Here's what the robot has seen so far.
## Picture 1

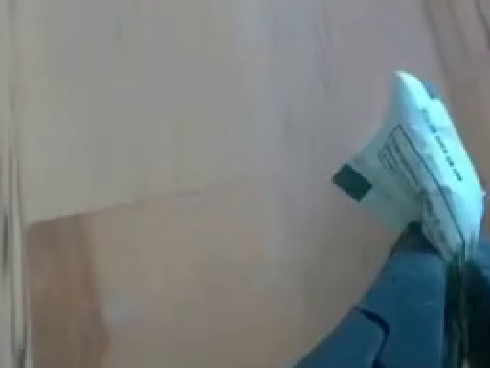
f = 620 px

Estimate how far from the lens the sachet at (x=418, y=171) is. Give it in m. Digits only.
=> 0.082
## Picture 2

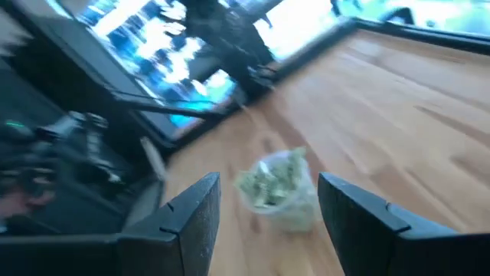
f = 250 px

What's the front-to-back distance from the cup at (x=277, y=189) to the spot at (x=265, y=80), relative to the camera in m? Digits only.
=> 0.419
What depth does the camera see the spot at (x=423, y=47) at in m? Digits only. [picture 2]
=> 0.505
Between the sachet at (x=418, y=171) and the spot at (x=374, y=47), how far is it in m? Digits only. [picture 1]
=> 0.022
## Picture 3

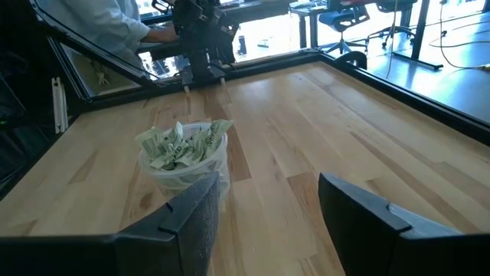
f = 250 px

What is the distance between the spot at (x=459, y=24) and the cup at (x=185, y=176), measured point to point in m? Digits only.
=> 3.877
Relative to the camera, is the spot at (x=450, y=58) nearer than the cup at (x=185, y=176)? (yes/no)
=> No
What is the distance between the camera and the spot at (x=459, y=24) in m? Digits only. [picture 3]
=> 2.870
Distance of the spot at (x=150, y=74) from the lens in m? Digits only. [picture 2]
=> 3.073
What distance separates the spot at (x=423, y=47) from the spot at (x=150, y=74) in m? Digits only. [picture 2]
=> 3.075
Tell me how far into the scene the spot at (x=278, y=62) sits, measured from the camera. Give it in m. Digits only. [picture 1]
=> 0.098
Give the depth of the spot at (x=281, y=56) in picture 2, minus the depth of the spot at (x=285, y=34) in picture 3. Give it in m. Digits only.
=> -1.956
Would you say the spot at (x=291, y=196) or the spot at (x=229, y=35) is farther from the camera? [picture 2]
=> spot at (x=229, y=35)
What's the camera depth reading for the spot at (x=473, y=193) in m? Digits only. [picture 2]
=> 0.281
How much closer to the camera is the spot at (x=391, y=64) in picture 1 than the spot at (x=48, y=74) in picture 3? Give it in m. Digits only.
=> 0.548
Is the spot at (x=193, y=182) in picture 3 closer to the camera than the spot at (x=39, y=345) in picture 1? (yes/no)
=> No
